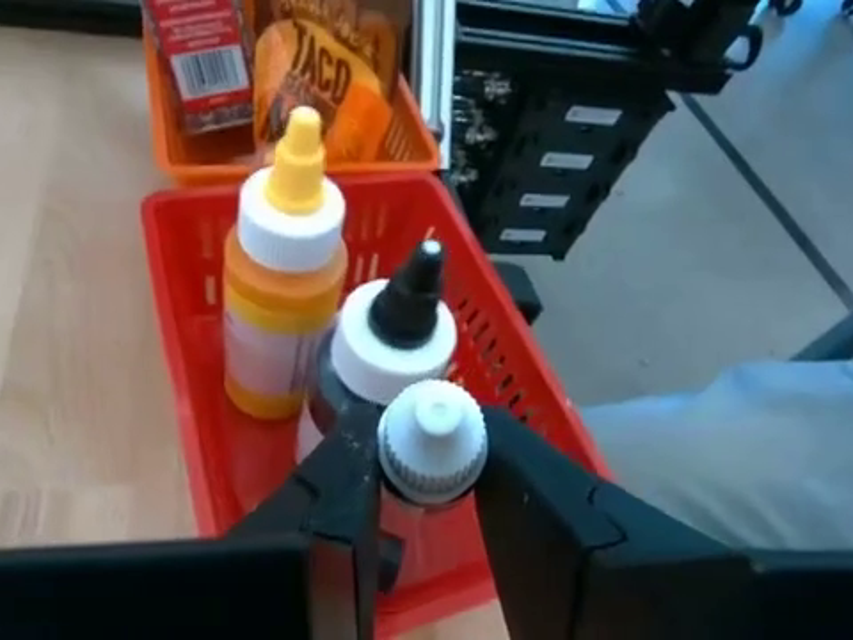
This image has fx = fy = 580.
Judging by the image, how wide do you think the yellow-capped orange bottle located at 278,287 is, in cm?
3.4 centimetres.

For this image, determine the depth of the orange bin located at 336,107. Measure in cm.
22.1 centimetres.

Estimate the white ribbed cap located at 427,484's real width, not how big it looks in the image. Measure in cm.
1.7 centimetres.

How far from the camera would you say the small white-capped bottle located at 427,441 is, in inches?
3.3 inches.

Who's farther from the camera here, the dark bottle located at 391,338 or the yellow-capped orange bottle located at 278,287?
The yellow-capped orange bottle.

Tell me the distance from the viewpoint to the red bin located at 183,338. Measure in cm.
16.8 centimetres.

